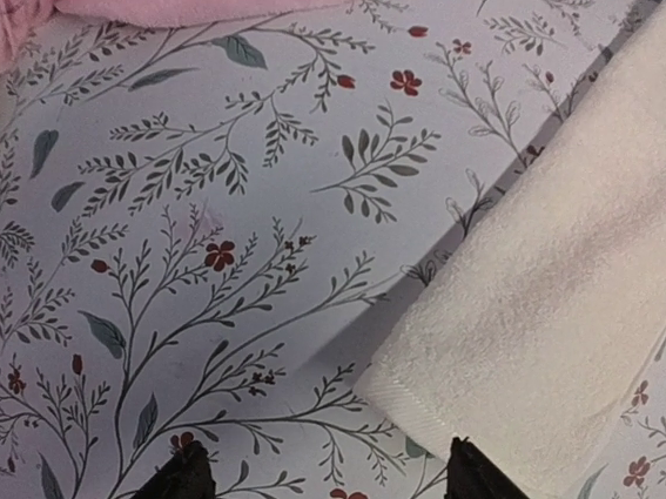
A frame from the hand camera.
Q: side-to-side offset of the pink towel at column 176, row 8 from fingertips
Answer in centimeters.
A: left 9 cm
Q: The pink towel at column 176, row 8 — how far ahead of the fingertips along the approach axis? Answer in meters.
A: 0.17 m
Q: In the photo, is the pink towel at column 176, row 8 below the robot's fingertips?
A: no
